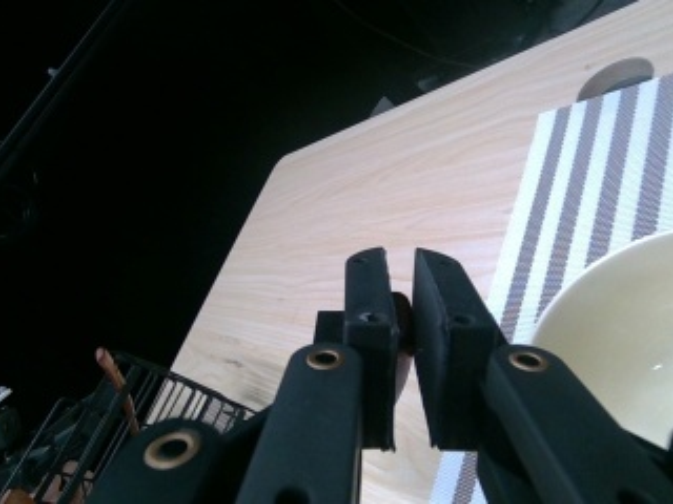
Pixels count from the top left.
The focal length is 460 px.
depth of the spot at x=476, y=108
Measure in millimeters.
around 421 millimeters
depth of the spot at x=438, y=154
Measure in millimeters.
around 428 millimeters
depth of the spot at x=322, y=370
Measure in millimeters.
around 67 millimeters
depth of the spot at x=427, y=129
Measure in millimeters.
around 465 millimeters
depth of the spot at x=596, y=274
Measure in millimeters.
around 178 millimeters
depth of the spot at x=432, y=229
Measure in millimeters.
around 379 millimeters
